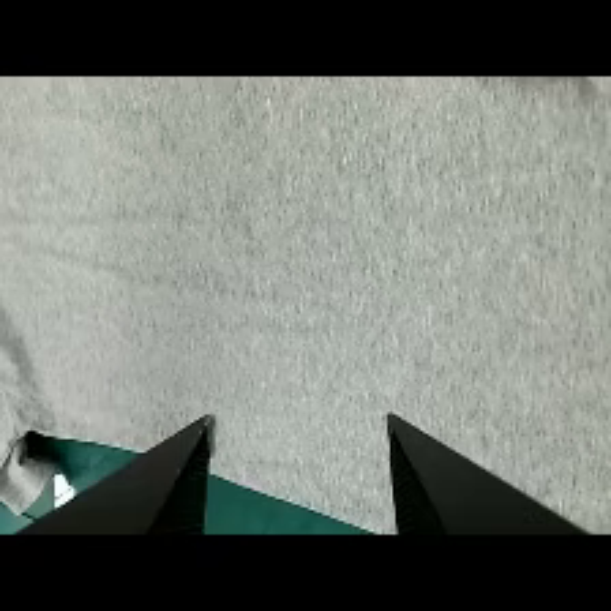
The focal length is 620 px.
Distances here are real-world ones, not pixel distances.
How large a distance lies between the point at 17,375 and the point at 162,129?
10.16 inches

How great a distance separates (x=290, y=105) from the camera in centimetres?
33.8

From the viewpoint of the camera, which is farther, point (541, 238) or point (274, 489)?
point (274, 489)

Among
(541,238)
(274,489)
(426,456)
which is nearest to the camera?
(426,456)

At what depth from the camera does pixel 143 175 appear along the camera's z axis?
1.325 ft

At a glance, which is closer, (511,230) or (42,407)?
(511,230)

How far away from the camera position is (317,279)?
360 millimetres

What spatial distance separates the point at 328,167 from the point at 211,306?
0.394ft

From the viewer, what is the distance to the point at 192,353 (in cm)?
42.3

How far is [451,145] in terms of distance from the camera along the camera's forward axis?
302 millimetres

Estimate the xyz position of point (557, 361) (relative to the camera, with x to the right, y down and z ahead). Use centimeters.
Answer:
(14.2, 1.1, 30.5)

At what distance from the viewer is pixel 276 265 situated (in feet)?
1.22

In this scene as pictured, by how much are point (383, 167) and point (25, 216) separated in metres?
0.28

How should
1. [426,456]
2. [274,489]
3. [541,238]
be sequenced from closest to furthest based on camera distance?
[426,456] → [541,238] → [274,489]

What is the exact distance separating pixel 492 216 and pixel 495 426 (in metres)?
0.11

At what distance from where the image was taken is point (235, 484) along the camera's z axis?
1.423ft

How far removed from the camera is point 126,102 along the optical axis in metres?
0.39

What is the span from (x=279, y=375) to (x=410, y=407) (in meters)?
0.09

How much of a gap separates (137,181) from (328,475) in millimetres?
226

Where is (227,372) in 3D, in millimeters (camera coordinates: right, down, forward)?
(-25, 22, 412)

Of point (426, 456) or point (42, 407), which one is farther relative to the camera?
point (42, 407)

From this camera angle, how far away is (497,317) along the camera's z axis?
31.4 centimetres

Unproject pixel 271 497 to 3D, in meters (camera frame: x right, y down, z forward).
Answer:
(0.004, 0.106, 0.420)
